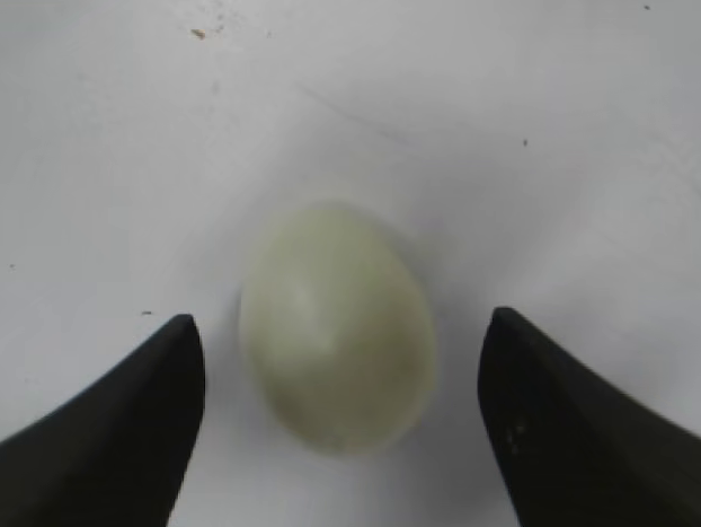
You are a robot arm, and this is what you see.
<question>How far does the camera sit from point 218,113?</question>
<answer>about 5.2 in</answer>
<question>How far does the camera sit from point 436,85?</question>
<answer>about 5.1 in</answer>
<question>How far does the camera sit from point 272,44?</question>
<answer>about 5.0 in</answer>
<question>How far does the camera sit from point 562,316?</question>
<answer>about 5.8 in</answer>
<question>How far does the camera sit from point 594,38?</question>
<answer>about 5.0 in</answer>
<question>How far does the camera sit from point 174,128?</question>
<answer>about 5.2 in</answer>
